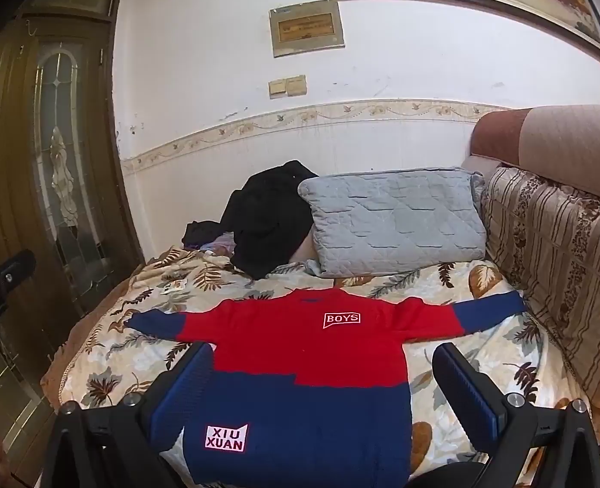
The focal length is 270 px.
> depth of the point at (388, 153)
approximately 106.4 centimetres
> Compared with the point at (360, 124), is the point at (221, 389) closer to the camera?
yes
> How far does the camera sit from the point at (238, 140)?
approximately 117.8 centimetres
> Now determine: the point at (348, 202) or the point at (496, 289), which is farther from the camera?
the point at (348, 202)
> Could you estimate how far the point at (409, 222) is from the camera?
approximately 76.2 centimetres
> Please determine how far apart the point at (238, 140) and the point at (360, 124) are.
approximately 56.8 centimetres
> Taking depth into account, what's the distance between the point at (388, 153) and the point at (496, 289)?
approximately 73.9 centimetres
